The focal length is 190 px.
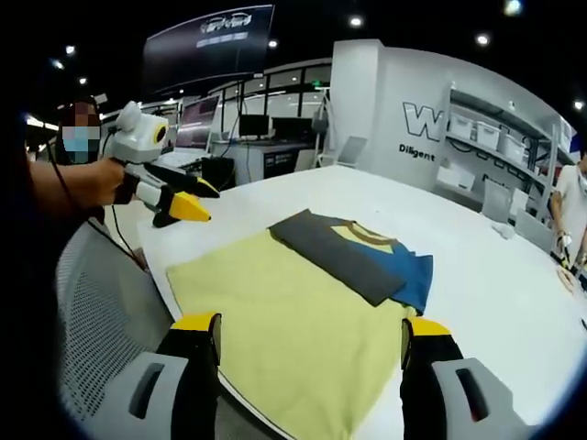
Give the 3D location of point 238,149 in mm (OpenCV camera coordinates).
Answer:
(-862, -1037, 2255)

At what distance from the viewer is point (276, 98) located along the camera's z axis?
3.584 meters

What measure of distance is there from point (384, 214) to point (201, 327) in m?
0.590

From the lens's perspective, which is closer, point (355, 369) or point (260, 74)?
point (355, 369)

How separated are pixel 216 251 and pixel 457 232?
722mm

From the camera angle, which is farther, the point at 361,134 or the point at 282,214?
the point at 361,134

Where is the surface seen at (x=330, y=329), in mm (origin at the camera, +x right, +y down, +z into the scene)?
(35, 133, 232)

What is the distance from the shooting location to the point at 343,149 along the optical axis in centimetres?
236.9

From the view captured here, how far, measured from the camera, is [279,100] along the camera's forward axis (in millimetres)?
3559

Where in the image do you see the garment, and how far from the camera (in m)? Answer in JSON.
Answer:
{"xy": [353, 257], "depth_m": 0.366}

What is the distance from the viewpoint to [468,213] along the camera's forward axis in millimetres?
730

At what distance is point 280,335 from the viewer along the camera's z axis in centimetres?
22.0

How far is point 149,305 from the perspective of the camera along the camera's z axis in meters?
0.210

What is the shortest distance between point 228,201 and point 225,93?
19.257ft

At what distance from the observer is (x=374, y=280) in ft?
1.018

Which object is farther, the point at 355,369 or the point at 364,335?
the point at 364,335

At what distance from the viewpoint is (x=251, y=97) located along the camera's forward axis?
12.894 ft

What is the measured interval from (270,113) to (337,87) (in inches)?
85.19
